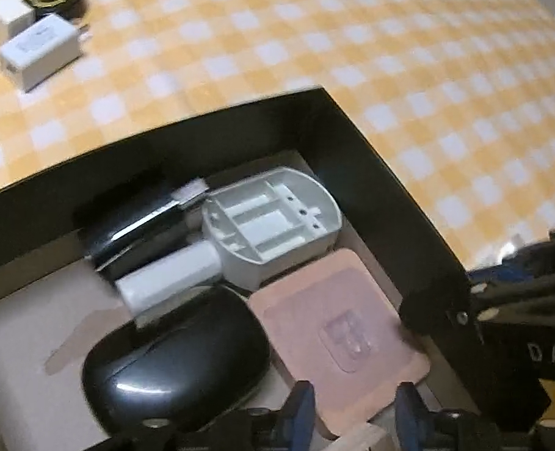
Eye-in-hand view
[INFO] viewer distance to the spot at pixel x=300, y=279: 0.209 meters
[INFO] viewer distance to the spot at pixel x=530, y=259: 0.160 meters
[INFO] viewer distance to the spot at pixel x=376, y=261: 0.217 meters
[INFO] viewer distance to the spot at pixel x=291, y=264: 0.210 meters
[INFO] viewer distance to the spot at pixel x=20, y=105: 0.245 meters
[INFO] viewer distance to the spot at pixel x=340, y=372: 0.192 meters
